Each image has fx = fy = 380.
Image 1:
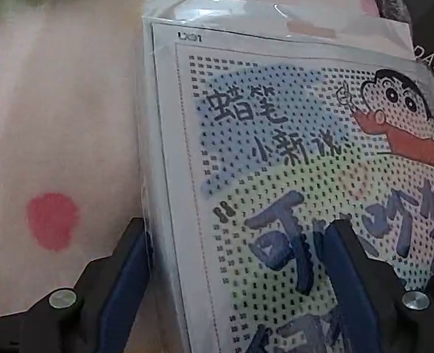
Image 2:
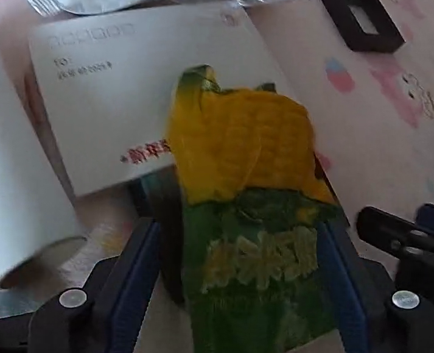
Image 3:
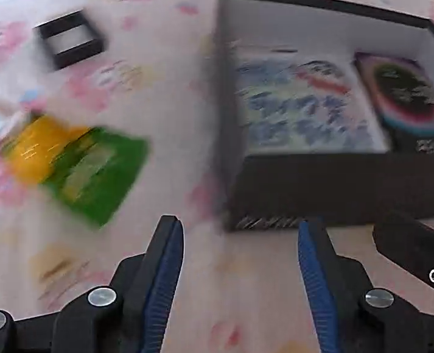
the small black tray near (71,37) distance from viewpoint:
41 cm
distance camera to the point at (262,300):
29 cm
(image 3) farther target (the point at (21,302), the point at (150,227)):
the point at (150,227)
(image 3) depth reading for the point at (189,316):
28 cm
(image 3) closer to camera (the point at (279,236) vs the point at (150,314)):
the point at (150,314)
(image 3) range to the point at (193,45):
45 cm
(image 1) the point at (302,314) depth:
12 cm
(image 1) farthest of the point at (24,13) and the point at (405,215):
the point at (405,215)
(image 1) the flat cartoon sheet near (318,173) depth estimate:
14 cm
